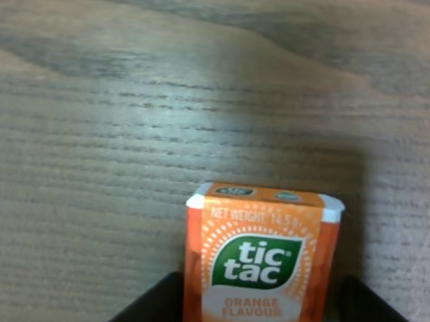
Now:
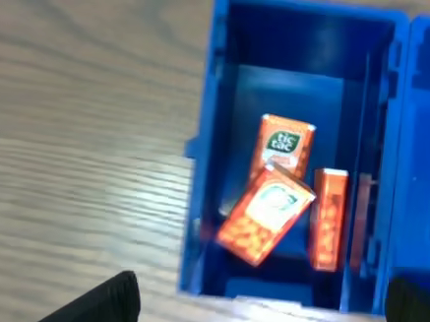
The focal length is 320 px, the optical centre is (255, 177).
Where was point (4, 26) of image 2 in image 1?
out of view
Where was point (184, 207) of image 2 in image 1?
out of view
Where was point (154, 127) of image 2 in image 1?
out of view
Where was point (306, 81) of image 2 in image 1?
out of view
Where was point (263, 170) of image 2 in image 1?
moved
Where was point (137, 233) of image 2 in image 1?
out of view
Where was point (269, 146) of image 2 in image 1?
moved
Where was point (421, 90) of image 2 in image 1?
out of view
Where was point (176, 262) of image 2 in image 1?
out of view
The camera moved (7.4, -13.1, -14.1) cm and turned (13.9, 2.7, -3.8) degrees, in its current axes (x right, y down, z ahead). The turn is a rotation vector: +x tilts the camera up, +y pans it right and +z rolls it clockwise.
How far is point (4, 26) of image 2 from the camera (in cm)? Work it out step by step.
In image 1: out of view, so can't triangulate
Estimated depth ≈ 23.7 cm
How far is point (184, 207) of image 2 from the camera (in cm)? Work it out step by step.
In image 1: out of view, so can't triangulate
Estimated depth ≈ 23.4 cm
